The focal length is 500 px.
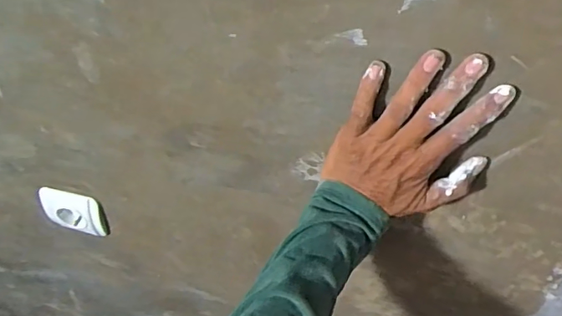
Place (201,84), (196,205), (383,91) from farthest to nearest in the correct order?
1. (196,205)
2. (201,84)
3. (383,91)

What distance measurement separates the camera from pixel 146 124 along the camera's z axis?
507 millimetres

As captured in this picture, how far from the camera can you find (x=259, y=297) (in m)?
0.402

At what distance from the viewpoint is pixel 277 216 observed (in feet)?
1.850

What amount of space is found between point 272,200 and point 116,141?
17.6 centimetres

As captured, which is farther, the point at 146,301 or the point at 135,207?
the point at 146,301

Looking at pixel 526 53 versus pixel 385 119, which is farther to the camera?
pixel 385 119

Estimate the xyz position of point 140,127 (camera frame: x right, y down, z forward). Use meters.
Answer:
(-0.143, -0.031, 0.510)

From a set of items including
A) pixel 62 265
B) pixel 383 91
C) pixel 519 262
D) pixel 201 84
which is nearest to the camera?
pixel 383 91

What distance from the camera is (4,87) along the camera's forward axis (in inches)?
20.06

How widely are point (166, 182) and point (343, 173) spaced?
216mm

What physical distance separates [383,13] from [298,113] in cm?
12.6

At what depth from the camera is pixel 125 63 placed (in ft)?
1.494

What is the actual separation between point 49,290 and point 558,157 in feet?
2.495

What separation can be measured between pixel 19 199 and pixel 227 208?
0.303 metres

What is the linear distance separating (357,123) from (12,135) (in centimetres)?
39.0

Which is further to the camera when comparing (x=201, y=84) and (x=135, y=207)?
(x=135, y=207)

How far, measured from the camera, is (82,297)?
2.690 ft

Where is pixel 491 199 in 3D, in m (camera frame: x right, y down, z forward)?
(0.199, 0.039, 0.475)

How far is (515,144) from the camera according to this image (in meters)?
0.425

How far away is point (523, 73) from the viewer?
377mm

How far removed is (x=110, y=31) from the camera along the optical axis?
16.78 inches

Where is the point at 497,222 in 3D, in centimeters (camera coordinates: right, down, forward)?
(21.4, 6.4, 49.6)
